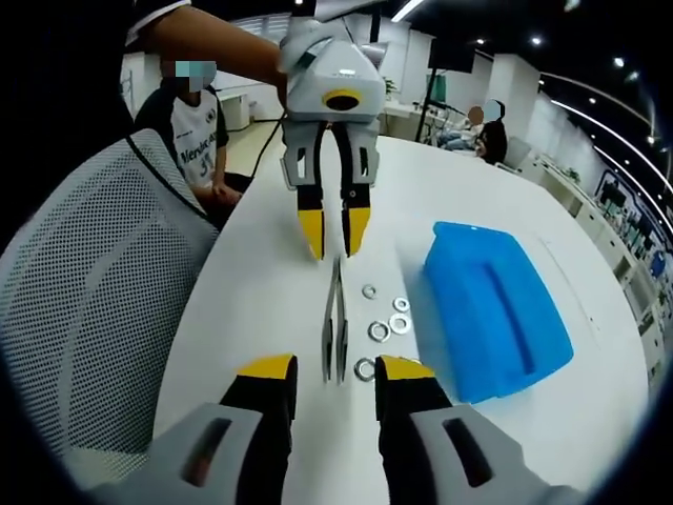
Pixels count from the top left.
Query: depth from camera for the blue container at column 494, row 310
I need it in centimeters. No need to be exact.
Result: Around 19 centimeters
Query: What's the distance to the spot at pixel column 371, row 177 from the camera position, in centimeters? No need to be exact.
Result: Around 19 centimeters
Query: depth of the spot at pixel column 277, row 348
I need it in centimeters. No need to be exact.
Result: Around 15 centimeters
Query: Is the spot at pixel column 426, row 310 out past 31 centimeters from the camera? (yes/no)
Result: No
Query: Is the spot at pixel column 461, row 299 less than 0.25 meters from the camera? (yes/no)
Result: Yes
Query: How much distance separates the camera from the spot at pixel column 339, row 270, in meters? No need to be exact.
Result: Around 0.21 meters
